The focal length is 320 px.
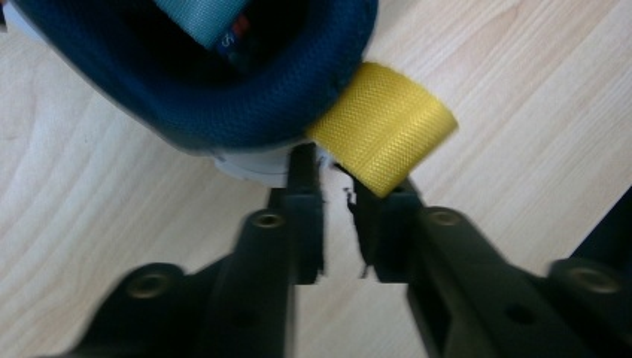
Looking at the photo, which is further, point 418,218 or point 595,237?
point 595,237

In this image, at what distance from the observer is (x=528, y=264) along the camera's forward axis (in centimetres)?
18.0

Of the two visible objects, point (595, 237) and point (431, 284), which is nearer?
point (431, 284)

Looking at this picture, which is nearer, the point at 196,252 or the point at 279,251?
the point at 279,251

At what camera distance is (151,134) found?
0.146 metres

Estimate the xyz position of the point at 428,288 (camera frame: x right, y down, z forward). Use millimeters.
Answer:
(25, 24, 71)

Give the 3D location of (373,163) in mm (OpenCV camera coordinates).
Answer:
(15, -4, 83)

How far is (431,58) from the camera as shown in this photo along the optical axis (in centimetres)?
16.2

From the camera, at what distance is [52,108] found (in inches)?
5.47

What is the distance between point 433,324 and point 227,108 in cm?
7.7

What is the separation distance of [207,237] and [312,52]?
3.99 inches

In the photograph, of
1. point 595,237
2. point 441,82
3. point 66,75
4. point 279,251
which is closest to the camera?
point 279,251

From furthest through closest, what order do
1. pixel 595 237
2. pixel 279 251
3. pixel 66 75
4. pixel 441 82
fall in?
pixel 595 237
pixel 441 82
pixel 66 75
pixel 279 251

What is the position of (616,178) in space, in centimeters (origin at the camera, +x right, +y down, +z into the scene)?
(17.2, 0.0, 18.3)

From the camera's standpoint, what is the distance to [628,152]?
18.3cm

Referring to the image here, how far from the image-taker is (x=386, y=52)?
158 millimetres

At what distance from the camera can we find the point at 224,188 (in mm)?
152

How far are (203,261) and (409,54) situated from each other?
14.3cm

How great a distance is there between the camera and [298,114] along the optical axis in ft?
0.281

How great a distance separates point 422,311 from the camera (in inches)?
2.89

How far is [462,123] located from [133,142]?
0.528 ft

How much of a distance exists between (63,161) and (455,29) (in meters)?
0.196

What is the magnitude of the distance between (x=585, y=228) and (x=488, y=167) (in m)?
0.072
